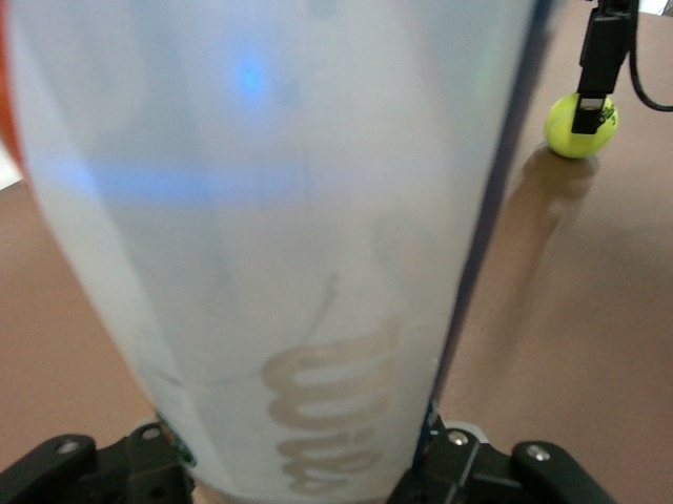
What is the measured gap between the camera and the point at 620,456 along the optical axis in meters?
0.229

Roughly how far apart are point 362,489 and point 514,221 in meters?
0.299

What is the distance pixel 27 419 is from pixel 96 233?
120 mm

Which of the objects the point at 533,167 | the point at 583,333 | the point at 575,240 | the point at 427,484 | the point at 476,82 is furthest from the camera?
the point at 533,167

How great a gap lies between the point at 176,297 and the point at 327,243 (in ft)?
0.195

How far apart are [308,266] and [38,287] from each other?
241mm

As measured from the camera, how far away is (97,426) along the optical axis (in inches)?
8.83

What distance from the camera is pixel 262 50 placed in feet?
0.424

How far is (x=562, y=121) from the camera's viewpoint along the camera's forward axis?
0.409 meters

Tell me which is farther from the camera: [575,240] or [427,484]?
[575,240]

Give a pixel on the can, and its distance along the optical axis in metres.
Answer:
[284, 242], 0.158 metres

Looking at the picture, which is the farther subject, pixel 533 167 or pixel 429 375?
pixel 533 167

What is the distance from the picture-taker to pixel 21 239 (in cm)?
31.6

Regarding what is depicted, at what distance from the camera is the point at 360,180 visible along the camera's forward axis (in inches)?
6.16

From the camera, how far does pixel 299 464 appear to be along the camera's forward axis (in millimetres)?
121

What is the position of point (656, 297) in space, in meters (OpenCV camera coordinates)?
(0.242, 0.031, 0.308)

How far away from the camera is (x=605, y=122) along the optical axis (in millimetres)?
397

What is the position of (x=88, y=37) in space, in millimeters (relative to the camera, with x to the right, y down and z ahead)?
(-88, -77, 142)
